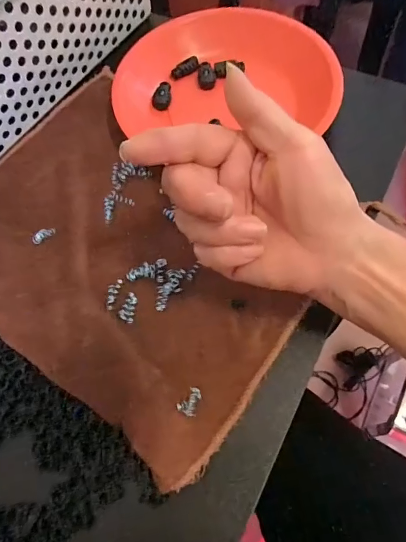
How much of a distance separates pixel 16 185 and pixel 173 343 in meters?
0.208

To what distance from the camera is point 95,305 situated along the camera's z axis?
0.301 metres

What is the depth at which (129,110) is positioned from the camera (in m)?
0.358

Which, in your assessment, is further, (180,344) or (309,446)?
(309,446)

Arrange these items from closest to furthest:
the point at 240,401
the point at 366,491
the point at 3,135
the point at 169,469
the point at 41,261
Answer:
1. the point at 169,469
2. the point at 240,401
3. the point at 41,261
4. the point at 3,135
5. the point at 366,491

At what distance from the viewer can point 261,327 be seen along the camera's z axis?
0.956 ft

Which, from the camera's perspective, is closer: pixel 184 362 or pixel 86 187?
pixel 184 362

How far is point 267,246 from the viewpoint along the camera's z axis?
233 mm

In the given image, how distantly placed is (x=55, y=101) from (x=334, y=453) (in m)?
0.489

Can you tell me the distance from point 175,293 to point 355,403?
786 mm

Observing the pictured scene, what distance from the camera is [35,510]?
0.257 meters

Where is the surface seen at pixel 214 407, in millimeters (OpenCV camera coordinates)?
(7, 91, 272)

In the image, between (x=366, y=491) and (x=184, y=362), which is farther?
(x=366, y=491)

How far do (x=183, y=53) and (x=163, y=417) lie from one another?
1.062 feet

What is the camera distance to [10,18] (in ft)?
0.994

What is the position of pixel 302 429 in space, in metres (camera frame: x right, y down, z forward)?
(0.123, 0.195, 0.502)

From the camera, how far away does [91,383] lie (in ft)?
0.887

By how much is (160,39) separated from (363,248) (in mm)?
288

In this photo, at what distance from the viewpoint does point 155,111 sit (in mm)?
371

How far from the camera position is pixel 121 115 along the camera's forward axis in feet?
1.151

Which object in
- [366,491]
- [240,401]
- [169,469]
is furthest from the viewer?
[366,491]

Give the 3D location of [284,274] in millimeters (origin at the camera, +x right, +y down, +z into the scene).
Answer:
(46, 2, 232)

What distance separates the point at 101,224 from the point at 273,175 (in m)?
0.168
